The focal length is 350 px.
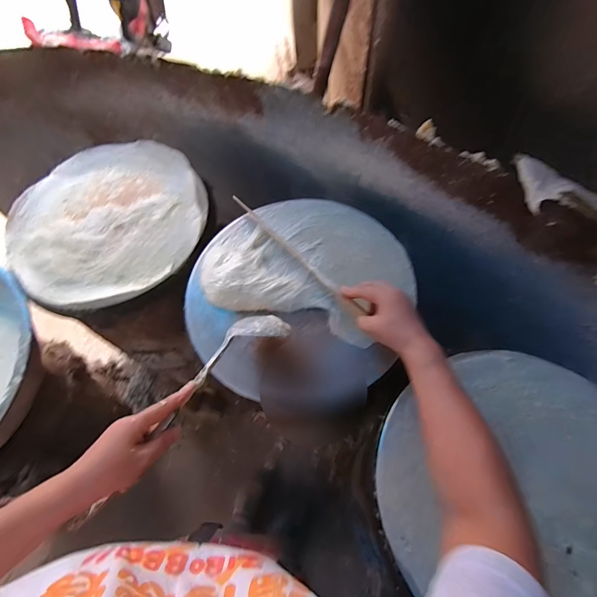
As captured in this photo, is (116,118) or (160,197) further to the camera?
(116,118)

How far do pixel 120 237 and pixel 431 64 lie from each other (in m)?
1.09

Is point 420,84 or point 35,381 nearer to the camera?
point 35,381

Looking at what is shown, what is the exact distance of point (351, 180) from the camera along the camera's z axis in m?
0.76

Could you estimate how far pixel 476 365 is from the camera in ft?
1.76

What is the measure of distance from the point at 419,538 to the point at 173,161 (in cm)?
75.3

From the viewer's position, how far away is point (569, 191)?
1.520 ft

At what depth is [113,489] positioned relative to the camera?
362 millimetres

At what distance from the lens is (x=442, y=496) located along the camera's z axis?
13.24 inches

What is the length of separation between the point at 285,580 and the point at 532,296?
597mm

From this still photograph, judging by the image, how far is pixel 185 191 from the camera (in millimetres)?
687

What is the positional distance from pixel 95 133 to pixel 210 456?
3.697 feet

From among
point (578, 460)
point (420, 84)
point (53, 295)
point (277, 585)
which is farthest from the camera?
point (420, 84)

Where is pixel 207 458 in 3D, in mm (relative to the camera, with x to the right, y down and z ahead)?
(-342, 602, 1322)

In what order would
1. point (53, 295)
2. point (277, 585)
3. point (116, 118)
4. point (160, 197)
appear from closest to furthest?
1. point (277, 585)
2. point (53, 295)
3. point (160, 197)
4. point (116, 118)

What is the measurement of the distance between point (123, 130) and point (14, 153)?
1.019 ft

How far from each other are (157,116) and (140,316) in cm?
53.3

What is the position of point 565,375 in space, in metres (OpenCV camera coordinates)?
(0.393, 0.114, 0.516)

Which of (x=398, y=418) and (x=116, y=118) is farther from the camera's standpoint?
(x=116, y=118)

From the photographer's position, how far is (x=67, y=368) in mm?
1063

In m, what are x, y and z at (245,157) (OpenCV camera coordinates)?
(-0.134, -0.353, 0.881)

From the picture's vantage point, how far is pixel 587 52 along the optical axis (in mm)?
741

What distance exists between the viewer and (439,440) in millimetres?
357
